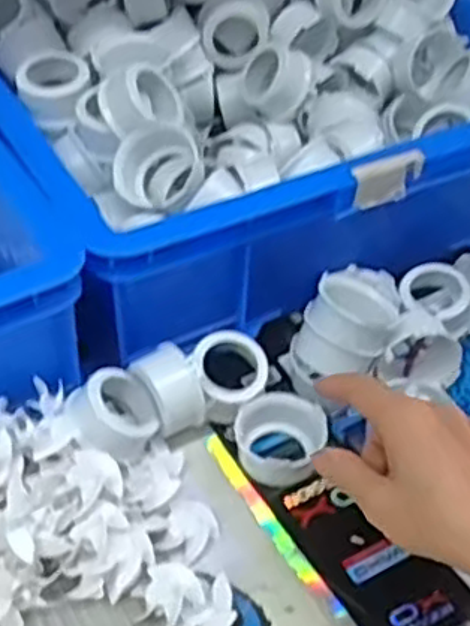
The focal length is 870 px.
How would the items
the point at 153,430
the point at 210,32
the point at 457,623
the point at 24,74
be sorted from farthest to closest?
1. the point at 210,32
2. the point at 24,74
3. the point at 153,430
4. the point at 457,623

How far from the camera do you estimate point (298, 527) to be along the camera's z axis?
0.488 metres

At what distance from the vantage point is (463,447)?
1.361ft

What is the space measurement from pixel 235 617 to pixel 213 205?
0.240 meters

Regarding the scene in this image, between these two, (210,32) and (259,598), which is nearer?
(259,598)

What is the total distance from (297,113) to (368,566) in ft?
1.109

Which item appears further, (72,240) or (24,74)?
(24,74)

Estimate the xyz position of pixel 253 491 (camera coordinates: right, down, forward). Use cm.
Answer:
(1.1, 10.6, 50.5)

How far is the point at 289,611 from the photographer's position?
1.476ft

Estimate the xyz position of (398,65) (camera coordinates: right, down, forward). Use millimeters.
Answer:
(126, -189, 675)

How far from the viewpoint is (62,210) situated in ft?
1.603

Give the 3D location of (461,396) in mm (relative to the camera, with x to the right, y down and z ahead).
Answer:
(149, 55, 568)

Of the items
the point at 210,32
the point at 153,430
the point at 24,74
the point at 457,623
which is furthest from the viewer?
the point at 210,32

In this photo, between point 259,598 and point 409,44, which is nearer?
point 259,598

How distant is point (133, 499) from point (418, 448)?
158 mm

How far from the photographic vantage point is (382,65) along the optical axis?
669 mm

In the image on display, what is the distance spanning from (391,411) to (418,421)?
0.017 meters

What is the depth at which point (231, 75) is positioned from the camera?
2.206 ft

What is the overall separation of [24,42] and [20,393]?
0.836 feet

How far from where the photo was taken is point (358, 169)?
0.530 meters

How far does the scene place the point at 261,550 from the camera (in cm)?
47.9

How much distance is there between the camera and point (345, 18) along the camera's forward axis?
2.208 feet

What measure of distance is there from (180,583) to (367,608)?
100mm
